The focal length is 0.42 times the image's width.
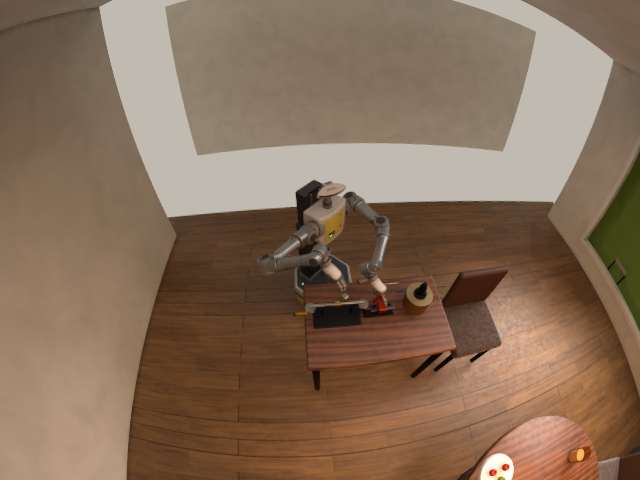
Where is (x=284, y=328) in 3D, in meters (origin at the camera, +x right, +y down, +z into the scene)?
(-0.335, 0.835, 2.428)

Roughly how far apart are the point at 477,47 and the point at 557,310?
452.6 cm

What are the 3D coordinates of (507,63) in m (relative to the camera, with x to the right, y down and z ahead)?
(3.686, -3.470, 3.558)

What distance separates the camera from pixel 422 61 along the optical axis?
12.247 feet

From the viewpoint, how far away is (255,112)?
4319 millimetres

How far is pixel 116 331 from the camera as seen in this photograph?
1.822m

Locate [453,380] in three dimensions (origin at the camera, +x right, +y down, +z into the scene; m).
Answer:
(1.210, 1.274, 1.998)

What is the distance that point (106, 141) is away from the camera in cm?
176.5

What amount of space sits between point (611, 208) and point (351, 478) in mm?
4798

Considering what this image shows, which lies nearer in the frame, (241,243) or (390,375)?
(390,375)

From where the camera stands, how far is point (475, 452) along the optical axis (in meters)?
1.500

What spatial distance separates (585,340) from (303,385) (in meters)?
3.440

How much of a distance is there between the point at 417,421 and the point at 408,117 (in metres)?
4.819

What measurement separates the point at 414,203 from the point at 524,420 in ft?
10.165

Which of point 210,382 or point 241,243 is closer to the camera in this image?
point 210,382

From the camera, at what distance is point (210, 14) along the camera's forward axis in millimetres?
2909

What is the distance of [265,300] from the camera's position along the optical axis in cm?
263.9

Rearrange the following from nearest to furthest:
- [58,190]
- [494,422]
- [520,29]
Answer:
1. [58,190]
2. [494,422]
3. [520,29]

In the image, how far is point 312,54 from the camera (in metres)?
3.640

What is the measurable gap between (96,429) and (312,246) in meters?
2.439

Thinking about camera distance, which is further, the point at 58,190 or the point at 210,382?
the point at 210,382

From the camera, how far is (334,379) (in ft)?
6.847

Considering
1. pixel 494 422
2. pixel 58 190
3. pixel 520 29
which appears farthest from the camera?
pixel 520 29
